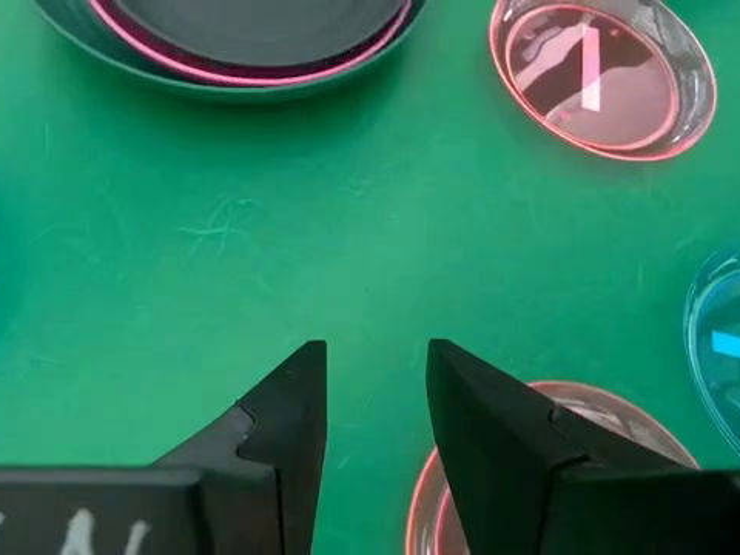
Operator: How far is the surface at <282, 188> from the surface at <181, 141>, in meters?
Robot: approx 0.063 m
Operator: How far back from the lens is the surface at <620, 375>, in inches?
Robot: 10.8 in, roughly.
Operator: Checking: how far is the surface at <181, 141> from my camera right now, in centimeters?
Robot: It's roughly 26.9 cm from the lens.
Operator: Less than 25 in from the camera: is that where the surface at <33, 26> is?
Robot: Yes.
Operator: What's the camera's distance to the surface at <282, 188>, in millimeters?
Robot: Roughly 272 mm from the viewpoint.
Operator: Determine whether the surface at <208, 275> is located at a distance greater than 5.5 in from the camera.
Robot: Yes.
